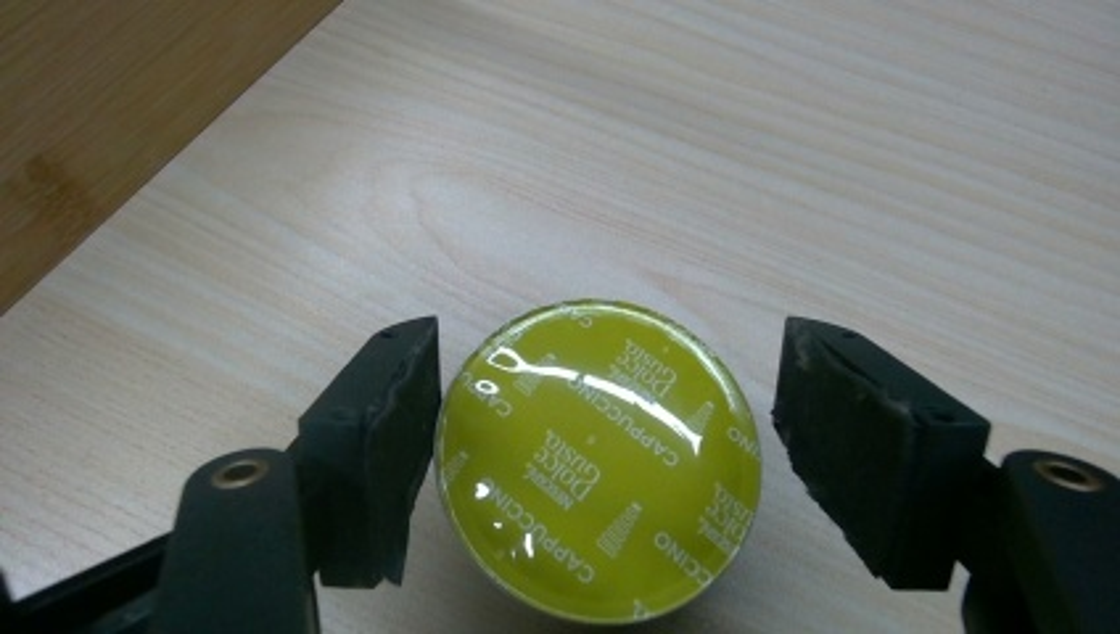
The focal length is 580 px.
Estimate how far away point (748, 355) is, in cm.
14.1
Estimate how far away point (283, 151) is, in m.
0.163
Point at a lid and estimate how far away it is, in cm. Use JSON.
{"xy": [600, 460], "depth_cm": 7.9}
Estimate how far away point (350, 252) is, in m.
0.148
